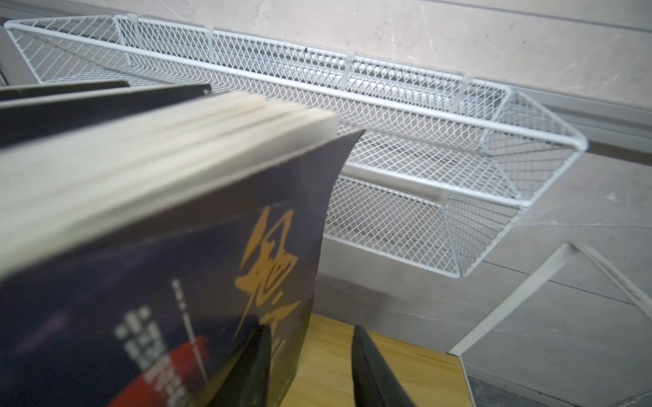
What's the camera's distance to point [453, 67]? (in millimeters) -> It's roughly 229 millimeters from the lens.
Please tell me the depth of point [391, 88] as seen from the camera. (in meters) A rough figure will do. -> Around 0.23 meters.
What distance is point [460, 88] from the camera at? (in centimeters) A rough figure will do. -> Roughly 21 centimeters from the viewpoint.
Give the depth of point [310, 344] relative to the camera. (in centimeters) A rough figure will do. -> That's 22 centimeters.
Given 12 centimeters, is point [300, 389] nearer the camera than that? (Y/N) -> N
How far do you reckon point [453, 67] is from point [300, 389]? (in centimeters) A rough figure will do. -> Best guess: 32 centimeters.
